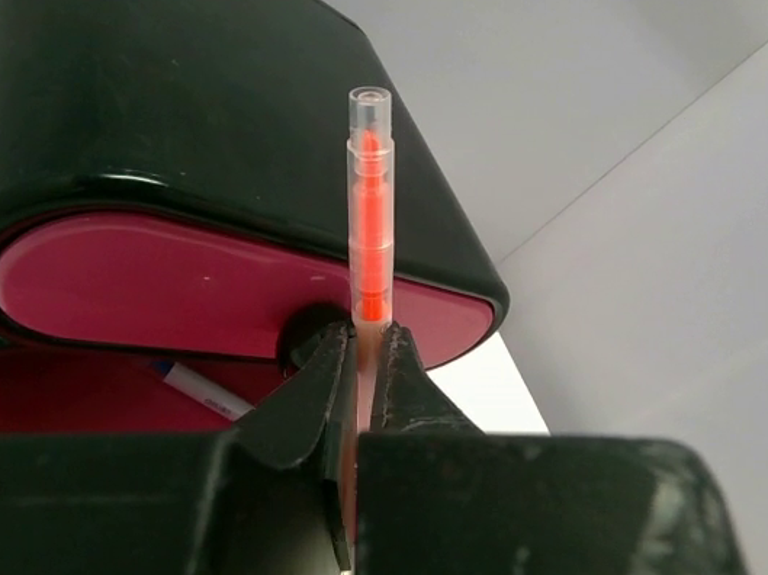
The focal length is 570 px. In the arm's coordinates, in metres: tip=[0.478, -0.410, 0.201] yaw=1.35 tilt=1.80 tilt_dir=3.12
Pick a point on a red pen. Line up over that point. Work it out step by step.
Red pen: pixel (369, 211)
Spot straight below the gripper: (373, 338)
Error right in the picture ≈ -0.027 m
Error up in the picture ≈ -0.007 m (as if seen from straight overhead; perspective puts the point's pixel above the landing spot)
Picture right, in the arm's axes = (cos(yaw), sin(yaw)) = (cos(1.35), sin(1.35)) = (0.219, 0.976)
Picture up, in the arm's axes = (-sin(yaw), cos(yaw)) = (-0.976, 0.219)
Move = error right · picture right + error up · picture up = -0.027 · (0.219, 0.976) + (-0.007) · (-0.976, 0.219) = (0.001, -0.028) m
Target = tip + move = (0.478, -0.410) + (0.001, -0.028) = (0.479, -0.438) m
Distance to move = √(0.001² + (-0.028)²) = 0.028 m
Lined up to begin with (within 0.02 m)? 0.028 ≥ 0.02, so no
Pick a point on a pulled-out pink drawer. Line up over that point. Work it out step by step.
Pulled-out pink drawer: pixel (73, 392)
Spot straight below the gripper: (373, 338)
Error right in the picture ≈ -0.050 m
Error up in the picture ≈ 0.010 m (as if seen from straight overhead; perspective puts the point's pixel below the landing spot)
Picture right, in the arm's axes = (cos(yaw), sin(yaw)) = (cos(1.35), sin(1.35)) = (0.219, 0.976)
Picture up, in the arm's axes = (-sin(yaw), cos(yaw)) = (-0.976, 0.219)
Move = error right · picture right + error up · picture up = -0.050 · (0.219, 0.976) + 0.010 · (-0.976, 0.219) = (-0.021, -0.047) m
Target = tip + move = (0.478, -0.410) + (-0.021, -0.047) = (0.457, -0.457) m
Distance to move = √((-0.021)² + (-0.047)²) = 0.051 m
Lined up to begin with (within 0.02 m)? 0.051 ≥ 0.02, so no
